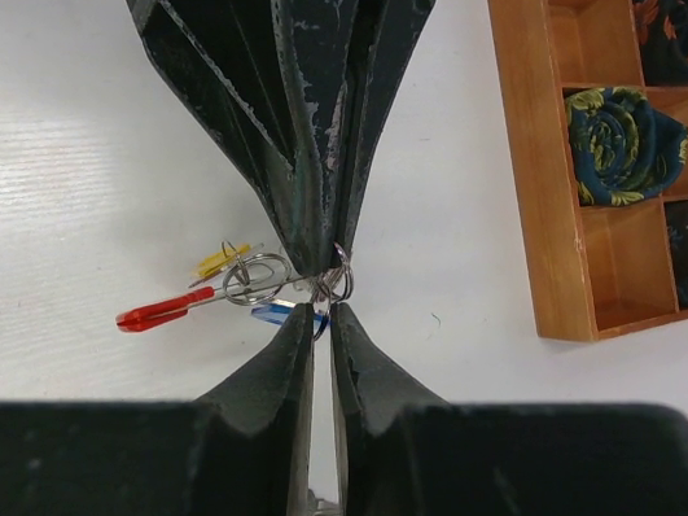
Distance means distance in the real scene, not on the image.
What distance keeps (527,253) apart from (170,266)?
0.824 ft

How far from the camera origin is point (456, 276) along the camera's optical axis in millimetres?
350

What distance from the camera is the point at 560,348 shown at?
0.385m

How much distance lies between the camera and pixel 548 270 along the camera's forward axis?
359mm

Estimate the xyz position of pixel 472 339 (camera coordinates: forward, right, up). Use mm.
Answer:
(352, 88, -56)

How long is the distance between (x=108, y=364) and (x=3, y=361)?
0.048 meters

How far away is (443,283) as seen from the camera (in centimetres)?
34.5

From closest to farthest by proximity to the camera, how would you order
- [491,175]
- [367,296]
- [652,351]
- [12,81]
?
[12,81] → [367,296] → [491,175] → [652,351]

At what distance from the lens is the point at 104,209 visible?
0.858 feet

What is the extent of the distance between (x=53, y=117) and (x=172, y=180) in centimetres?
6.7

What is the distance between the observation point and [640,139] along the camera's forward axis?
36.7 centimetres

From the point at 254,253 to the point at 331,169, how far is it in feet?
0.583

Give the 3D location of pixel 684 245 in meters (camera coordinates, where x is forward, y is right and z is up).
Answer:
(0.361, 0.241, 0.009)

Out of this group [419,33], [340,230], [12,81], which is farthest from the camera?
[12,81]

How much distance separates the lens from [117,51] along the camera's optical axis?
0.269m

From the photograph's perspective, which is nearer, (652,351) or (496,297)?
(496,297)

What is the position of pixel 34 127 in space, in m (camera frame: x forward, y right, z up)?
(0.251, -0.158, 0.066)

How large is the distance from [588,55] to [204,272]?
34.6 cm

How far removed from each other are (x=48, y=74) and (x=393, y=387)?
0.262 m

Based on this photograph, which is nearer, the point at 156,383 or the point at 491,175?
the point at 156,383

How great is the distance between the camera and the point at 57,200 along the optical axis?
0.253 meters

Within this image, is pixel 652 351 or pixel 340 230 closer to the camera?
pixel 340 230

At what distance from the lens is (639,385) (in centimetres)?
41.7
